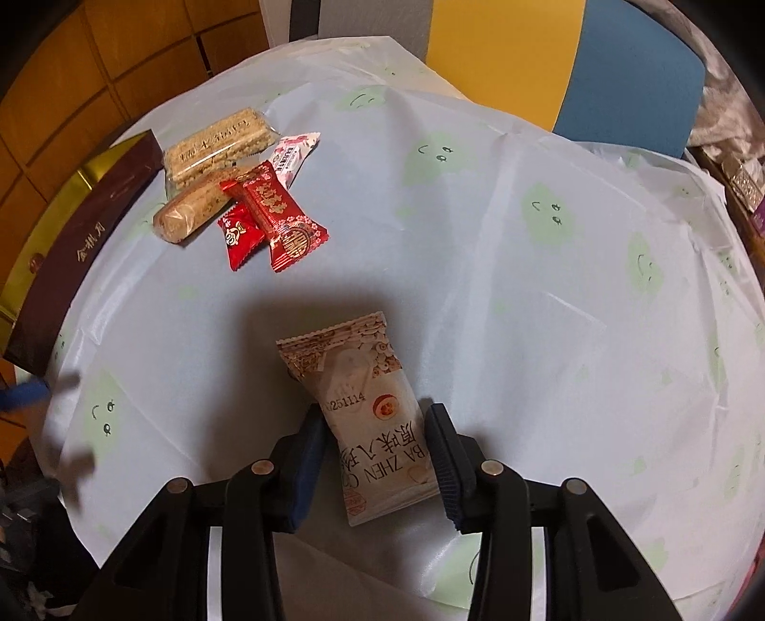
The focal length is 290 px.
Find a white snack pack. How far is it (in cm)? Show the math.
Location: (346, 365)
Edge pixels: (330, 428), (414, 395)
Apparent size = sqrt((414 - 330)**2 + (428 - 395)**2) = 90 px
Physical size ~ 3.5 cm
Distance from the camera = focal length * physical size / apparent size = 290 * 3.5 / 90 = 11.3 cm
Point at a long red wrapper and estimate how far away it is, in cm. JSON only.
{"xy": [293, 236], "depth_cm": 14.8}
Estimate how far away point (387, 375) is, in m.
0.114
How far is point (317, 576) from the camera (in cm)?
9.2
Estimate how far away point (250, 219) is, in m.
0.146
